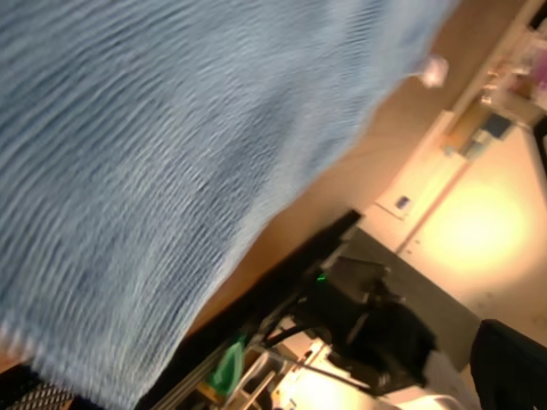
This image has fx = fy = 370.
Determine the additional camera distance of pixel column 305, row 104 over pixel column 7, row 153.
about 0.100 metres

Which is at a greater distance from the camera, pixel column 401, row 114 or pixel column 467, row 248?
pixel column 467, row 248

So how far away from us is pixel column 344, row 160 in this picture?
about 0.316 metres

Estimate the distance from the camera to pixel column 400, row 286.
about 3.317 metres

For this image, determine the depth of pixel column 486, row 198.
about 3.063 metres

